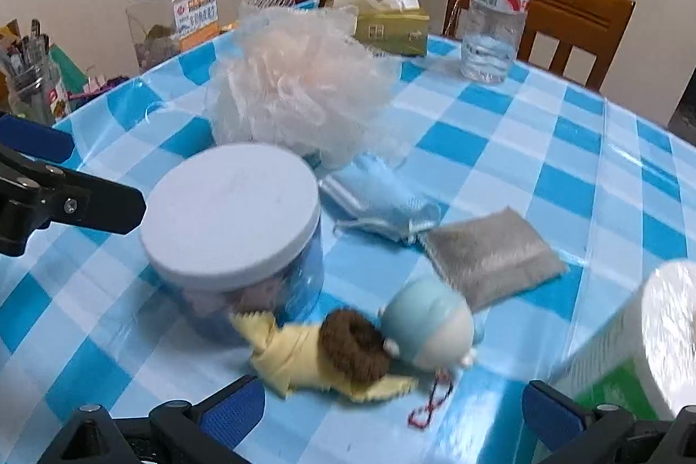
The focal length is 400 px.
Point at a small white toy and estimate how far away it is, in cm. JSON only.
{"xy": [428, 328], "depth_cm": 19.3}
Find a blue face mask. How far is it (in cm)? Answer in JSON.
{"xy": [383, 206], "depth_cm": 25.7}
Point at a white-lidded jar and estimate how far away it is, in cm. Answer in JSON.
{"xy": [230, 226], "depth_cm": 18.0}
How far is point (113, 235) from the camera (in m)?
0.256
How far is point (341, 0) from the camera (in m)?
0.413
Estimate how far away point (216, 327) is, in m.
0.205
